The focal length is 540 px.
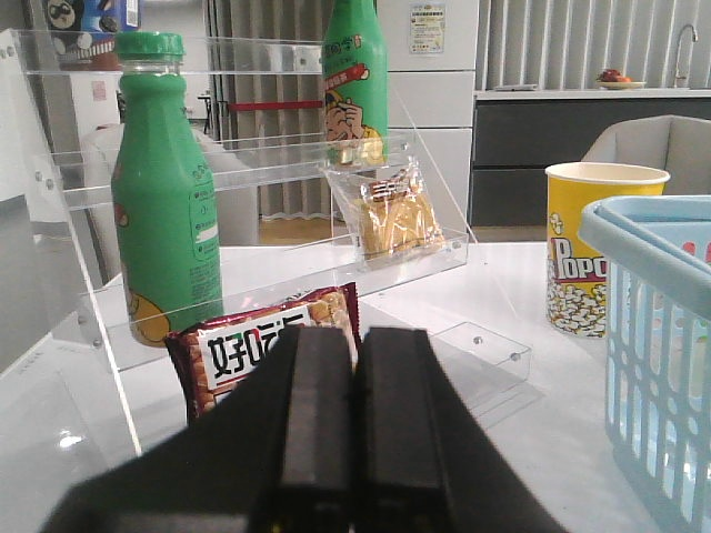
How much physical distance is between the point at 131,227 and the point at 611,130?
6.297 feet

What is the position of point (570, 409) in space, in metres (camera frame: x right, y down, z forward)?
(0.185, 0.145, 0.475)

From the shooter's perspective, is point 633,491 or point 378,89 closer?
point 633,491

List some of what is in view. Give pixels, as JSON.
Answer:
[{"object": "popcorn cup", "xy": [592, 254]}]

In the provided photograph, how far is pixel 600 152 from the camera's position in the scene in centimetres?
189.1

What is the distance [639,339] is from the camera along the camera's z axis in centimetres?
35.3

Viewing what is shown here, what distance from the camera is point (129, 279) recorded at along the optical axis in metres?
0.371

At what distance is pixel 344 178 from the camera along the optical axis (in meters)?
0.508

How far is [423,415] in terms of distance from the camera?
83mm

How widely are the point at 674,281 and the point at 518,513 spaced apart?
24.7cm

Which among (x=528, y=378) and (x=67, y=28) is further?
(x=528, y=378)

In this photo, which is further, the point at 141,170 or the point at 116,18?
the point at 116,18

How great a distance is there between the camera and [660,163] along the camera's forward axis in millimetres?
1842

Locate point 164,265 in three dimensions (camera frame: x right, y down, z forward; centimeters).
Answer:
(-12.7, 1.6, 36.3)

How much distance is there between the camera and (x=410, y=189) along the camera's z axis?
1.728 feet

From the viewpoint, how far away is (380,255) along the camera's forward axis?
490 mm

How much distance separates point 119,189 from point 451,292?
485mm

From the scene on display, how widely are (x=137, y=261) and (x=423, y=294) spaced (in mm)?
438
